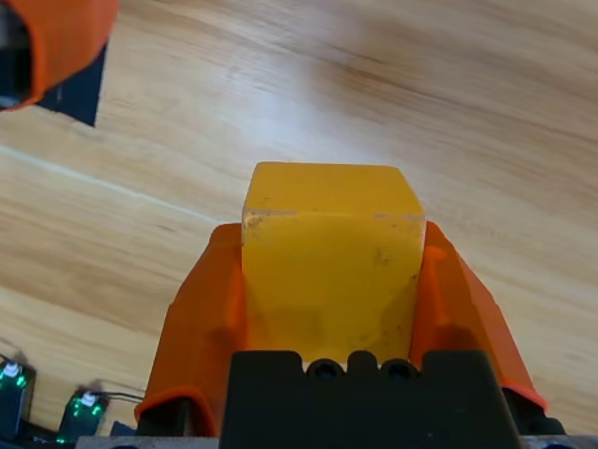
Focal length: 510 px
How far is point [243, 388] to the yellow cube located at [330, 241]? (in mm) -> 51 mm.
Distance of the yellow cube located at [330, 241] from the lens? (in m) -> 0.123 m.
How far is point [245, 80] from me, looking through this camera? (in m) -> 0.235 m.
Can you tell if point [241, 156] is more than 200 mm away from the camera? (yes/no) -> Yes.
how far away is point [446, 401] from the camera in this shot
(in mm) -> 77 mm.
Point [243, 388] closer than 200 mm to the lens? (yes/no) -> Yes.
